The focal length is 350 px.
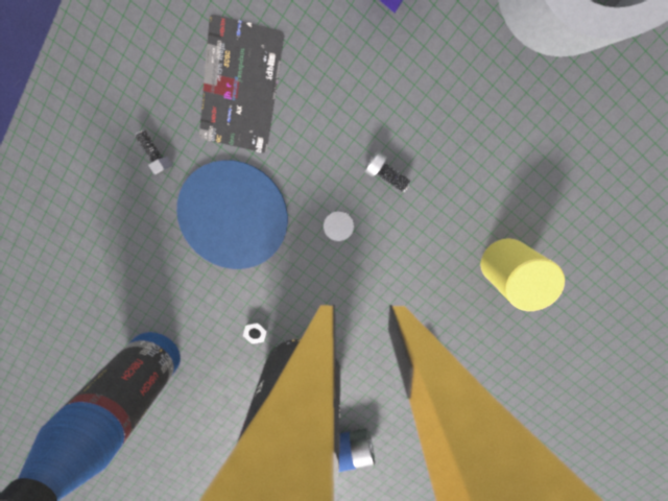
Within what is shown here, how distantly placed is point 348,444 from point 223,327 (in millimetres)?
166

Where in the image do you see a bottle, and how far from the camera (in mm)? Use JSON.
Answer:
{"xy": [95, 421], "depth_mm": 235}

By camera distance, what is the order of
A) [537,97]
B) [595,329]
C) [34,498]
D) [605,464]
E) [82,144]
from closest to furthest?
[34,498], [537,97], [82,144], [595,329], [605,464]

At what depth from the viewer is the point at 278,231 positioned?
0.29 metres

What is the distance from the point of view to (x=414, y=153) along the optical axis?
271 millimetres

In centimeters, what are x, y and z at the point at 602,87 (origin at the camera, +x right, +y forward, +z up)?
(19.6, 25.2, 11.9)

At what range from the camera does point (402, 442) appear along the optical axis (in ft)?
1.19

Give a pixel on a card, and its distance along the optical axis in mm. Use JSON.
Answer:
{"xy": [240, 82], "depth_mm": 258}

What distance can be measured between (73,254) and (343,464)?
316mm

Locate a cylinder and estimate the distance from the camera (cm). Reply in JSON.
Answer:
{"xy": [522, 275], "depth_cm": 24.5}

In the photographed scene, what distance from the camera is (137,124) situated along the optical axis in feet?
0.89

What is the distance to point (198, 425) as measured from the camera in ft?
1.20

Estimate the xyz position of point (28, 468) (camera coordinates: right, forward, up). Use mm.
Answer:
(-184, 208, -131)

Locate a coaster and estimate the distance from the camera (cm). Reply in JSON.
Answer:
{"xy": [232, 214], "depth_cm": 28.7}

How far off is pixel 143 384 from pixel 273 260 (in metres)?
0.14

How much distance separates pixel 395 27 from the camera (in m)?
0.24

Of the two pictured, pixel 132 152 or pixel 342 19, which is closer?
pixel 342 19

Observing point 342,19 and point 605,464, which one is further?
point 605,464

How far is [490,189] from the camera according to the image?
278mm

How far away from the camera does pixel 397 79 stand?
0.835 ft

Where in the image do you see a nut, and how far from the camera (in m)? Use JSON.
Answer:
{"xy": [254, 335], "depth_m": 0.323}

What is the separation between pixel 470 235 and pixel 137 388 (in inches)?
11.70

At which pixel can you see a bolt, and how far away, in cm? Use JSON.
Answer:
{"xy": [386, 171], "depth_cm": 26.3}
